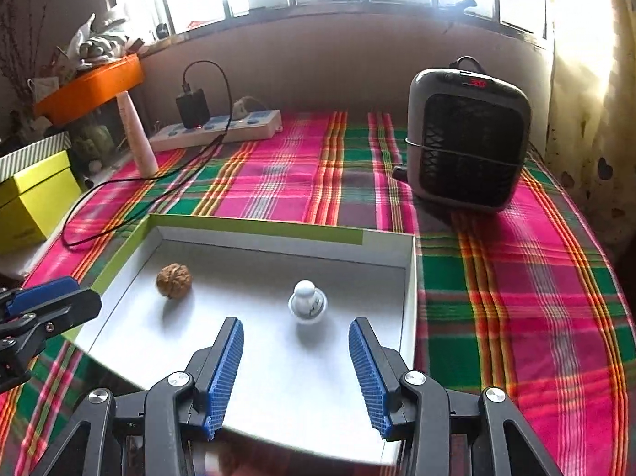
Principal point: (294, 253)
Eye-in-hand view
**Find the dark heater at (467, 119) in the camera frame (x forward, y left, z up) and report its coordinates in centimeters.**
[18.1, -14.3, 11.1]

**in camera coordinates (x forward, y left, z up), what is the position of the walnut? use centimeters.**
[20.5, 9.2, -1.9]

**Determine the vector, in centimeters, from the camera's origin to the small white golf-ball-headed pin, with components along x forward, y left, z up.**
[17.6, -0.8, -3.3]

